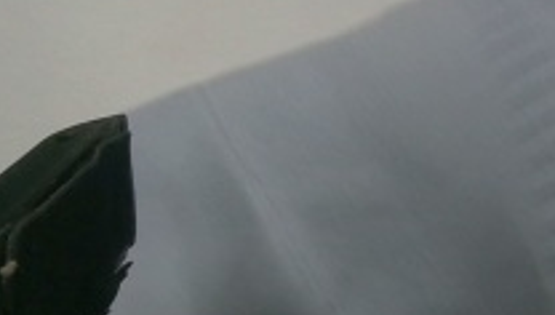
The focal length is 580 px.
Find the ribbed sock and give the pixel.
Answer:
(500, 142)

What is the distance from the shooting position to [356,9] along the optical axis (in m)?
0.235

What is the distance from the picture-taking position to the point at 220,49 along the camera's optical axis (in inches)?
9.13

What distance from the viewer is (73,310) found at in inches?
3.08

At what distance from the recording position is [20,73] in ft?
0.783

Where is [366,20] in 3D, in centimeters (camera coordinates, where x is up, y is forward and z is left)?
(5.6, 23.1, -3.7)

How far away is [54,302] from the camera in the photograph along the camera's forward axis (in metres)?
0.074

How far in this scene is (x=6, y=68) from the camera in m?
0.241

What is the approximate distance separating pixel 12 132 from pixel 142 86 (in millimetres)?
50

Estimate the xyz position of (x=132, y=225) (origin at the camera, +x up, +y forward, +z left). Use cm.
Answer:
(-1.1, 9.4, 2.3)

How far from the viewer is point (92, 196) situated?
0.267ft

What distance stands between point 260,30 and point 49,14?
96 mm

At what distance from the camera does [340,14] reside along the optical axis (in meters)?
0.235

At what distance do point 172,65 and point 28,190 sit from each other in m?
0.163
